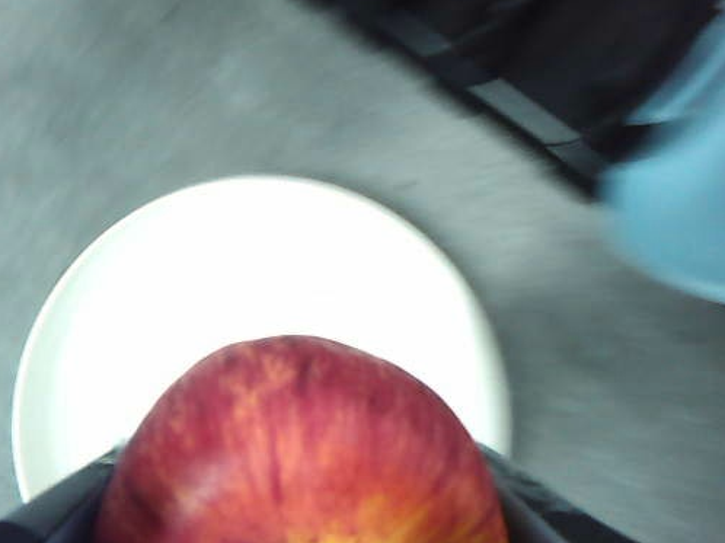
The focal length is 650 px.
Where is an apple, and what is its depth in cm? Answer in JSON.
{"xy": [296, 470], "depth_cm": 8.7}
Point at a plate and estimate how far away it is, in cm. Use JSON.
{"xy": [224, 262], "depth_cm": 29.1}
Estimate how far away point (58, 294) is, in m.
0.281
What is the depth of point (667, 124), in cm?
25.7
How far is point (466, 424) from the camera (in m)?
0.260
